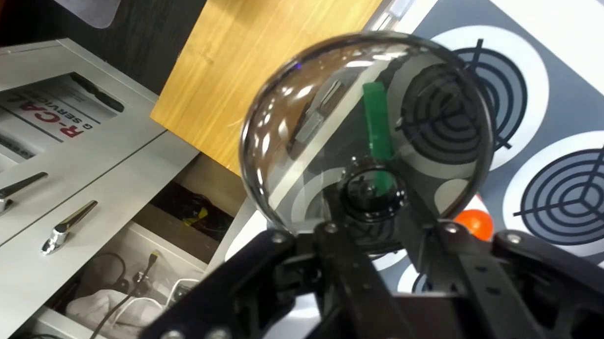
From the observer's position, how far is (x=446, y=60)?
0.481 feet

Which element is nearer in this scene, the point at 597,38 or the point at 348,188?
the point at 348,188

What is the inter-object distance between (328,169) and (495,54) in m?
0.176

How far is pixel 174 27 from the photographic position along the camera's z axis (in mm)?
1079

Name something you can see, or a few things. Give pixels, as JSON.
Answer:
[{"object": "clear glass lid", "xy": [330, 133]}]

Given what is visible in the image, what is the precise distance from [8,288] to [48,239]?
9.5 centimetres

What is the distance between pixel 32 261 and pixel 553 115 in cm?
72.8

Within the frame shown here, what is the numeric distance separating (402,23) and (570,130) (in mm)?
151

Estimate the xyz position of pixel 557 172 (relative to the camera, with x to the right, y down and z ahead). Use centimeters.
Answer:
(20.3, 0.3, 28.6)

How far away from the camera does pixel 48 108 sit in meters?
1.049

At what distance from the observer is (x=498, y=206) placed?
1.000 feet

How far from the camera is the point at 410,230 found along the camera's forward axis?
15.0 centimetres

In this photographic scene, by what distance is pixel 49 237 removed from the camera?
0.635 meters

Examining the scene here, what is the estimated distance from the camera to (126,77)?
119.1cm

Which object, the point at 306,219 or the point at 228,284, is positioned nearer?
the point at 228,284

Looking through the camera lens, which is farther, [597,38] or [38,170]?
[38,170]

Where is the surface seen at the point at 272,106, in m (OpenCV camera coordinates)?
(-0.013, -0.027, 0.153)

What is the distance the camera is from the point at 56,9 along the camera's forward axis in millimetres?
1102
